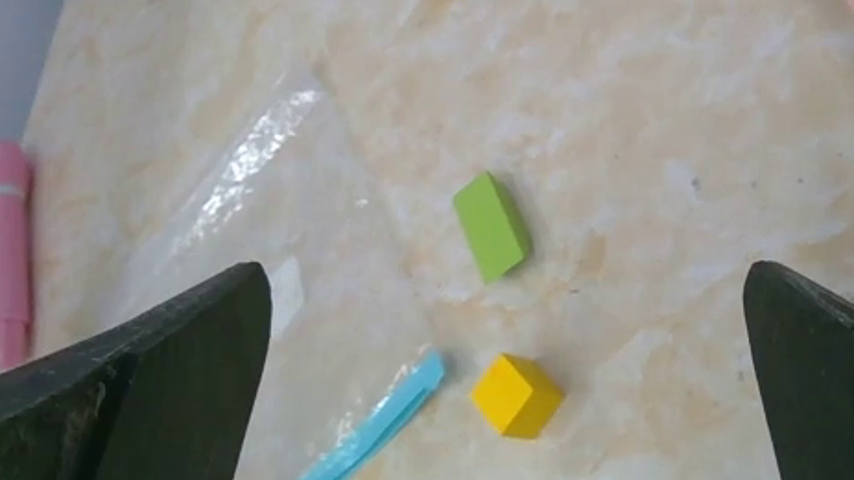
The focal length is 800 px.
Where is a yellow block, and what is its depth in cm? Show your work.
Pixel: (515, 396)
Endpoints: (483, 373), (548, 421)
Apparent size = √((548 − 483)² + (421 − 373)²) = 81 px
Real size ≈ 3.5 cm
Distance from the camera = focal length × real size ÷ apparent size = 800 × 3.5 ÷ 81 = 34.6 cm
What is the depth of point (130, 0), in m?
0.76
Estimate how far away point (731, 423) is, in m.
0.30
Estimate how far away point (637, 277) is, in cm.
34.8
